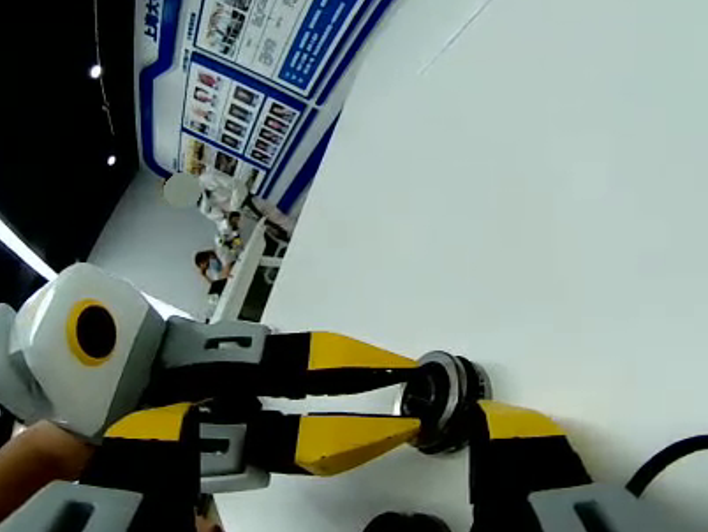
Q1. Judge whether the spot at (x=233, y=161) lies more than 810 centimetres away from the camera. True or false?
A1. False.

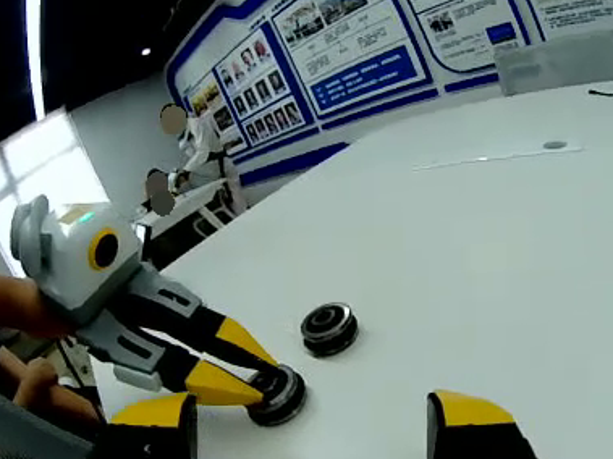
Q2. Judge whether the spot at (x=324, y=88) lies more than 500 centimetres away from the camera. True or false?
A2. False.

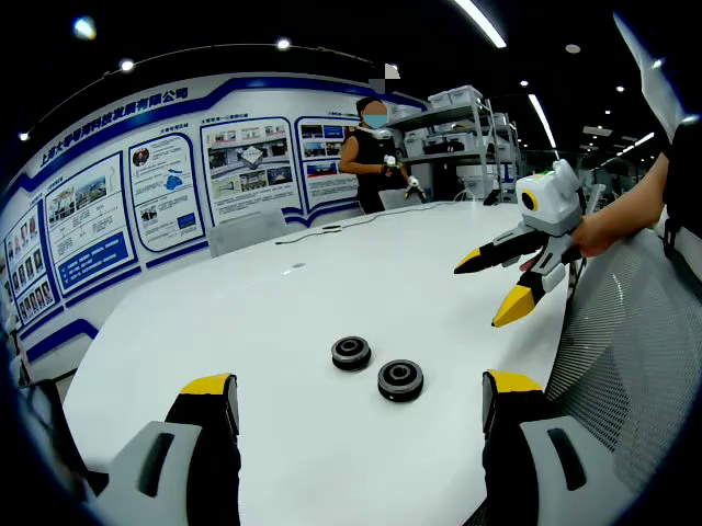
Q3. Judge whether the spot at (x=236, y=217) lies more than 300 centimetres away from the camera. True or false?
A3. False.

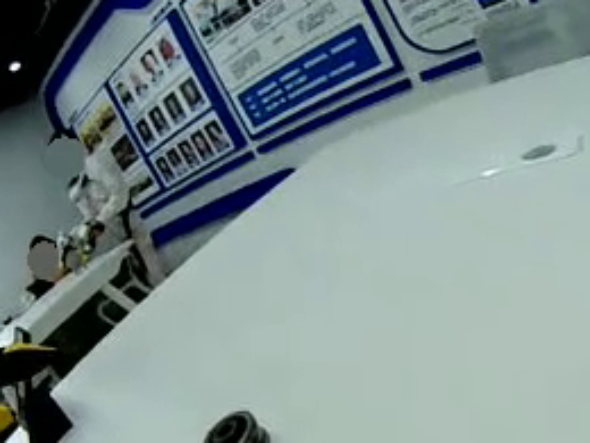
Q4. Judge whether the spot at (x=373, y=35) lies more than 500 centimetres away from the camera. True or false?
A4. False.

